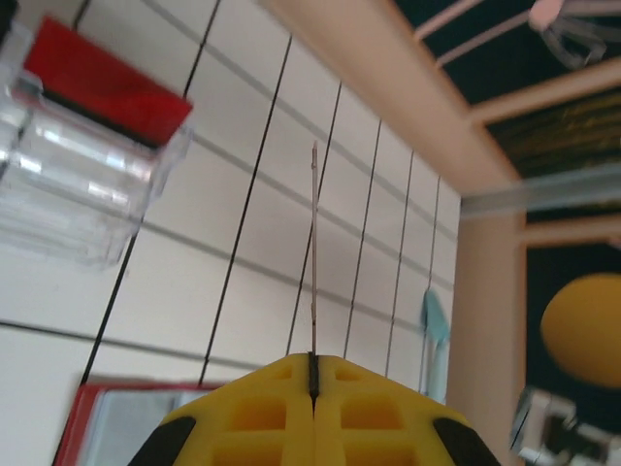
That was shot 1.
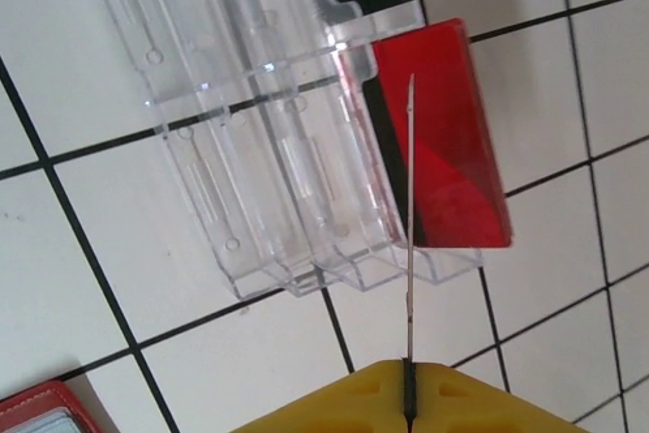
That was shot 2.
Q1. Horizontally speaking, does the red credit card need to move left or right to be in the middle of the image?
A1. Left.

